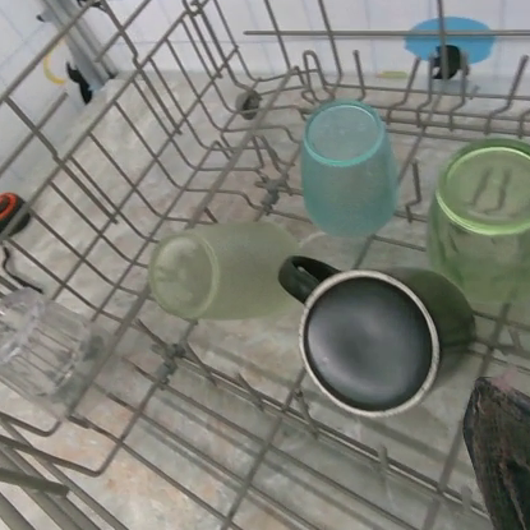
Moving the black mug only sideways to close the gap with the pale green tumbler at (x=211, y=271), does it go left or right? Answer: left
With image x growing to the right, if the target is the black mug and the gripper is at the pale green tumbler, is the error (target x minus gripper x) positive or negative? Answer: positive
